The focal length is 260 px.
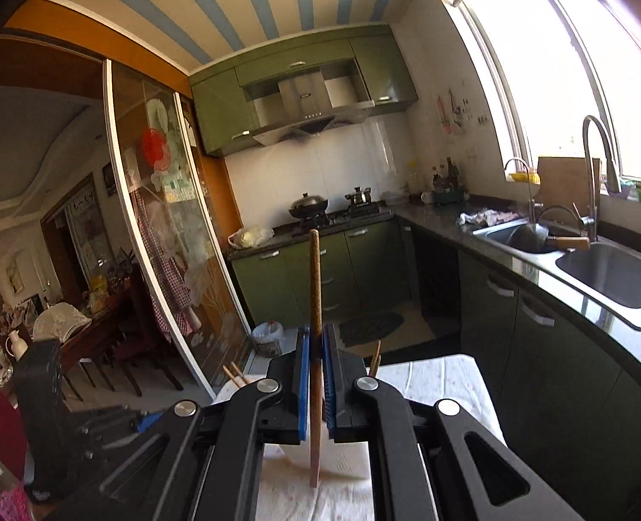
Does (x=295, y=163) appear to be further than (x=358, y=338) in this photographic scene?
Yes

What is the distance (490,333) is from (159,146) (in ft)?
6.17

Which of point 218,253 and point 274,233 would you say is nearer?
point 218,253

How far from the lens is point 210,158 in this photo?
197.9 centimetres

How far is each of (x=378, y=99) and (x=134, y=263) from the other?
2.83 metres

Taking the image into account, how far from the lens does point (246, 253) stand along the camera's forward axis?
6.177ft

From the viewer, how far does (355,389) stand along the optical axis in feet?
0.26

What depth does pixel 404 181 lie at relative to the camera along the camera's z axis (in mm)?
2267

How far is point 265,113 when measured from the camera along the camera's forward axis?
2.09 meters

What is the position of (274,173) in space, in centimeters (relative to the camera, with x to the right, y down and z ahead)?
(-40.7, -78.4, 224.7)

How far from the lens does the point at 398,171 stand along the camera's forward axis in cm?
224.5

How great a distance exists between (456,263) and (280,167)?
1.76m

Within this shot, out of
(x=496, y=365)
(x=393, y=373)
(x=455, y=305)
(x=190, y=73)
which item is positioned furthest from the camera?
(x=190, y=73)

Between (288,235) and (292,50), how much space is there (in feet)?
5.03

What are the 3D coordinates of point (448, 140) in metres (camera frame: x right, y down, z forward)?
(0.945, -0.886, 1.632)

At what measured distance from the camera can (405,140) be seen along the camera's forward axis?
85.35 inches

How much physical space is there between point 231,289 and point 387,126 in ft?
6.36

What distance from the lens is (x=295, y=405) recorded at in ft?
0.24

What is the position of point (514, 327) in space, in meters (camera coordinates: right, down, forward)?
(0.576, 0.190, 0.606)

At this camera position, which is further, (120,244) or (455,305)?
(120,244)

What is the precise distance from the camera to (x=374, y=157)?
2212mm

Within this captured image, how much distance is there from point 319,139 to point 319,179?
371mm

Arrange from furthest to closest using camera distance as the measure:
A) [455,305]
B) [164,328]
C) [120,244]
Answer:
[120,244] → [164,328] → [455,305]
